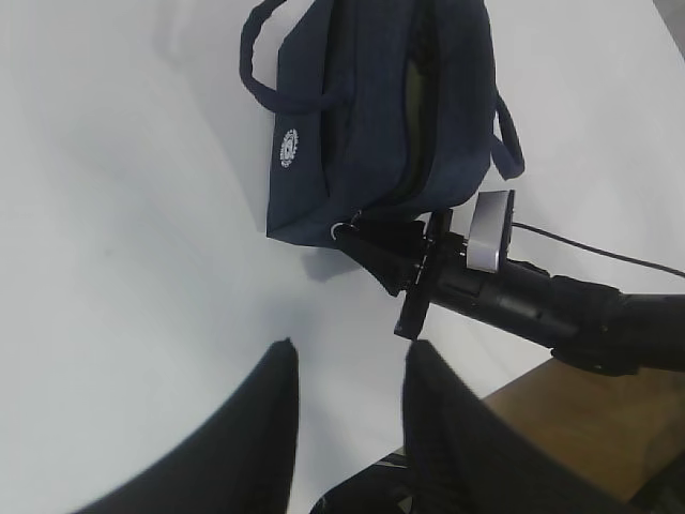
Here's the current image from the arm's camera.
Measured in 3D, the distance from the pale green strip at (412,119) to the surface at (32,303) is 34 cm.
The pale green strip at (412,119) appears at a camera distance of 30 cm.
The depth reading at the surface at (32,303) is 43 cm.
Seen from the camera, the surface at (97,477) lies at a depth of 42 cm.
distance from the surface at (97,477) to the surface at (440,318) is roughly 36 cm
